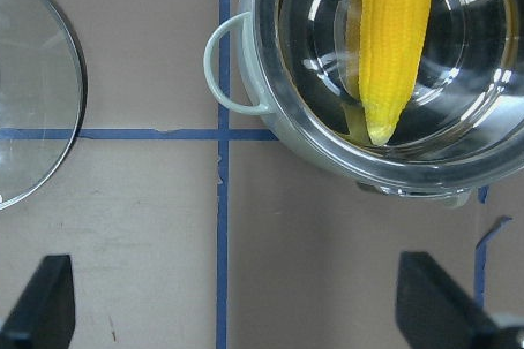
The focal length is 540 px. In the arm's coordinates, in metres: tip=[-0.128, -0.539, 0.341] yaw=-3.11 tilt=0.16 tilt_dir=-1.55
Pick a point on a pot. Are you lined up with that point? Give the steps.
Pot: at (477, 122)
Where the gripper would land: (216, 165)
Error right in the picture ≈ 0.197 m
Error up in the picture ≈ 0.038 m
Picture right, in the arm's axes = (cos(yaw), sin(yaw)) = (cos(-3.11), sin(-3.11)) = (-1.000, -0.032)
Picture up, in the arm's axes = (-sin(yaw), cos(yaw)) = (0.032, -1.000)
Move = error right × picture right + error up × picture up = 0.197 × (-1.000, -0.032) + 0.038 × (0.032, -1.000) = (-0.196, -0.044) m
Goal = tip + move = (-0.128, -0.539) + (-0.196, -0.044) = (-0.324, -0.583) m
Distance to move = √((-0.196)² + (-0.044)²) = 0.201 m
Lined up (within 0.02 m)? 0.201 ≥ 0.02, so no
